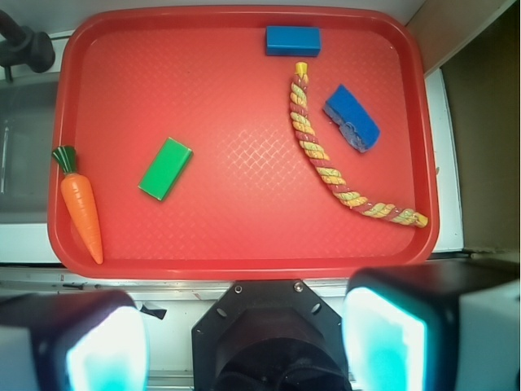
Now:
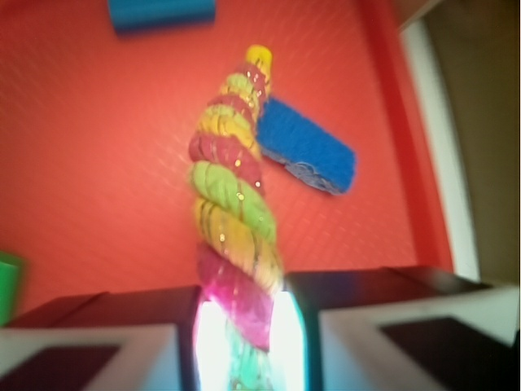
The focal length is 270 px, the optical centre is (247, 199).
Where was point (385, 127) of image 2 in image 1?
[401, 122]
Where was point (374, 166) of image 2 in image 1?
[391, 143]
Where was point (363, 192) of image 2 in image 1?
[382, 156]
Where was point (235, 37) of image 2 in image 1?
[324, 61]
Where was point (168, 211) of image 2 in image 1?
[273, 143]
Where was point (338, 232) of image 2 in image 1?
[363, 175]
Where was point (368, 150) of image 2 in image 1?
[389, 133]
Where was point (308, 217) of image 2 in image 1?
[347, 163]
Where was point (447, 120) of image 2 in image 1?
[446, 128]
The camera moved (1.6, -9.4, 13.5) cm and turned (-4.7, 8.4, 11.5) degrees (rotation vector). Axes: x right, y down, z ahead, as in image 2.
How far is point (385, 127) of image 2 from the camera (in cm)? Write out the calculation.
Match in image 1: (401, 122)
Lens distortion: too large to triangulate
Depth by eye: about 17.8 cm
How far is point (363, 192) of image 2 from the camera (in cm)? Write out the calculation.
Match in image 1: (382, 156)
Lens distortion: small
With the camera's turn undone = (382, 156) rotated by (4.7, -8.4, -11.5) degrees = (325, 115)
Shift in y = 115 - 192 = -77 px
Pixels from centre = 115 - 199 = -84 px
Depth = (focal length * move down - pixels from centre * move ahead) / shift = (270 * (-9.4) - (-84) * 13.5) / (-77) = (-2538 - (-1134)) / (-77) = -1404 / (-77) = 18.2 cm
